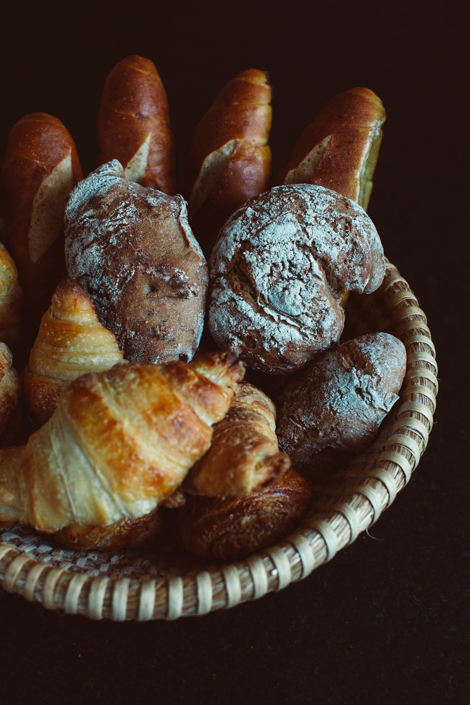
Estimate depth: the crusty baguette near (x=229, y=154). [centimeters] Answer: 39 centimeters
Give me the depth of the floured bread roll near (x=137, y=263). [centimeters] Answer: 33 centimeters
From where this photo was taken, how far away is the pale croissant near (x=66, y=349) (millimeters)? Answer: 307 millimeters
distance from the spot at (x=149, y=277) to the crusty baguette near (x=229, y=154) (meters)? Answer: 0.10 meters
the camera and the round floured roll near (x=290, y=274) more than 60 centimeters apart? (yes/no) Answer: no
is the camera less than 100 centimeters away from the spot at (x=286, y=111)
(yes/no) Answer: yes
